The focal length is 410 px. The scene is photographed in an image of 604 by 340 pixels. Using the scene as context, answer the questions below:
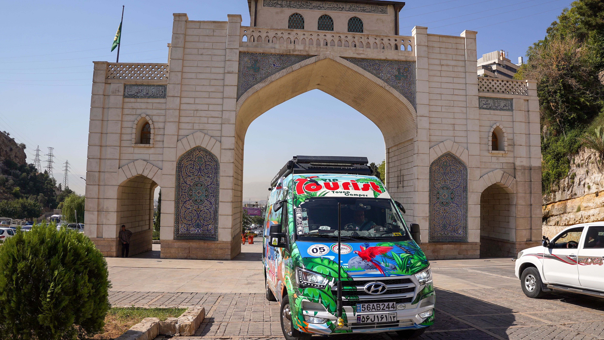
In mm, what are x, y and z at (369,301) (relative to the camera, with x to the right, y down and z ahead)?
(805, 1557, 4829)

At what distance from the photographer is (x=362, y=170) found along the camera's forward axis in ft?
23.3

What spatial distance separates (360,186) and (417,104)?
10375 mm

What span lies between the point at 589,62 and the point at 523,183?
1240 cm

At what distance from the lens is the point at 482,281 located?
1061 cm

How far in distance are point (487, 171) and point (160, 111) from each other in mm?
12715

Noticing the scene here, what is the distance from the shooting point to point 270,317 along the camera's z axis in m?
6.78

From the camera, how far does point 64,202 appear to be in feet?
171

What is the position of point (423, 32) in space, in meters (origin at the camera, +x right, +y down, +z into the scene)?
(4.85, -5.51, 16.03)

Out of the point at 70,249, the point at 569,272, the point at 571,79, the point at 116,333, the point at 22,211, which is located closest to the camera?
the point at 70,249

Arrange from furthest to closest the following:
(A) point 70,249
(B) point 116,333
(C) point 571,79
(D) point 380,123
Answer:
1. (C) point 571,79
2. (D) point 380,123
3. (B) point 116,333
4. (A) point 70,249

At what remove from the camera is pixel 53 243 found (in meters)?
4.22

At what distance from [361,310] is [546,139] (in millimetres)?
22935

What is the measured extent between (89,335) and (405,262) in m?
3.66

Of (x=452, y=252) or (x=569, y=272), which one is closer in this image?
(x=569, y=272)

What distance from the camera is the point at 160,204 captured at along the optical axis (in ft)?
57.3

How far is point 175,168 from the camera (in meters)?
14.7

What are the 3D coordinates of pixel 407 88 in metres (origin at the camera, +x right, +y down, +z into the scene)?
(4.19, -3.22, 15.93)

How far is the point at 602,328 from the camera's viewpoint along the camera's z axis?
605 cm

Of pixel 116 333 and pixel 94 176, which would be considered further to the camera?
pixel 94 176

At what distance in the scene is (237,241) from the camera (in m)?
16.5

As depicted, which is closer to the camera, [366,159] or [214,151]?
[366,159]

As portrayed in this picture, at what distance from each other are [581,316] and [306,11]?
655 inches
